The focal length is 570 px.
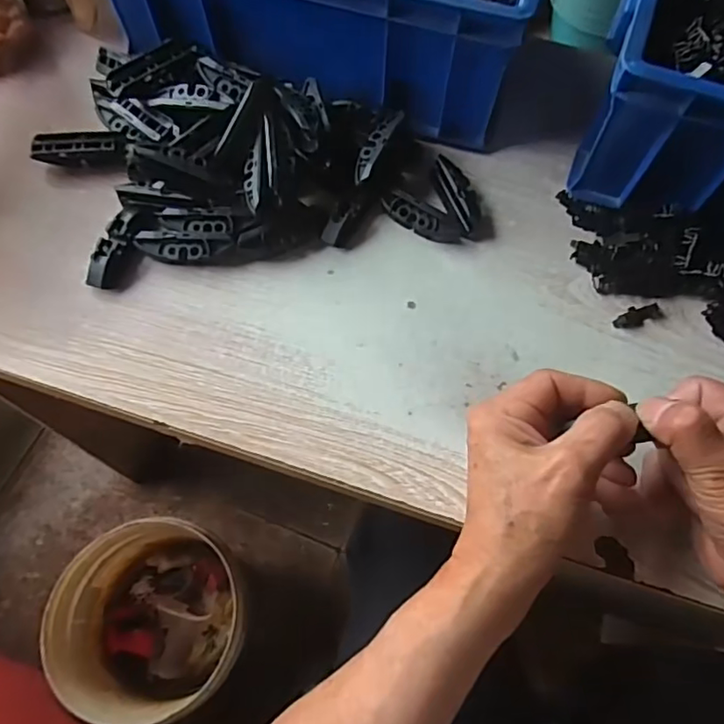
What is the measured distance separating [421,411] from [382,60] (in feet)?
0.88

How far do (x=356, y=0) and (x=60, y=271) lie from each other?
11.20 inches

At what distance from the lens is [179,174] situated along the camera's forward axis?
414 mm

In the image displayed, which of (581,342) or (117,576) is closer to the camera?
(581,342)

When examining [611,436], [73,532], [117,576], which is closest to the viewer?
[611,436]

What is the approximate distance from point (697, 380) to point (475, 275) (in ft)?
0.55

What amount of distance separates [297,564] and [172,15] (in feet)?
2.93

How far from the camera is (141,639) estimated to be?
3.139 feet

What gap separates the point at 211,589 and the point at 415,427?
2.479 feet

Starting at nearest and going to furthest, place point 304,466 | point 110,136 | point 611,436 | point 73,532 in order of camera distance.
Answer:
point 611,436
point 304,466
point 110,136
point 73,532

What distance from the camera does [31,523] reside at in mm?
1082

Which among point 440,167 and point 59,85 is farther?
point 59,85

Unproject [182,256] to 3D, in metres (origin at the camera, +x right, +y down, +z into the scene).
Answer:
(-0.129, -0.077, 0.412)

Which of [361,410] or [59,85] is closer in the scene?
[361,410]

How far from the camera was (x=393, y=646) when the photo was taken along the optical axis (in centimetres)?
29.3

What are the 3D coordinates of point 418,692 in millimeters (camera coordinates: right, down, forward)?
(28, 161, 282)

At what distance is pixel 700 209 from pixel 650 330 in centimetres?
9.4

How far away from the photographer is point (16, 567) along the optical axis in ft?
3.46

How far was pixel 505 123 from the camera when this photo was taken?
46.7 centimetres

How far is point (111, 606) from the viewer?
0.97 m

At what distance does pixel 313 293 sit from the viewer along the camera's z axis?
0.42 metres

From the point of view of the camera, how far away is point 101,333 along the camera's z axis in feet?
1.32

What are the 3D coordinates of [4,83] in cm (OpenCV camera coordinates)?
(-30.9, -24.1, 49.4)
